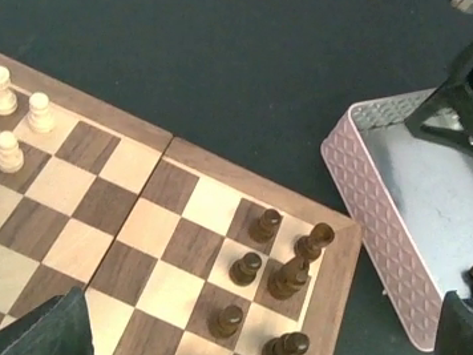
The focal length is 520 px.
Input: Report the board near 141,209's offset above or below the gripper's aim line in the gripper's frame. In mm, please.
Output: 99 millimetres down
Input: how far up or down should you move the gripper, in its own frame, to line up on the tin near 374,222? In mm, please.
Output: 131 millimetres down
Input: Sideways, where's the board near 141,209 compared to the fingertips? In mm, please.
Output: 76 millimetres to the left
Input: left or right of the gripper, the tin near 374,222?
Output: right
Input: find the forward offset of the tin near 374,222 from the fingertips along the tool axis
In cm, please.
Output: 22.9 centimetres
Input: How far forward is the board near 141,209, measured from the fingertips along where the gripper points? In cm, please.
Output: 19.4 centimetres
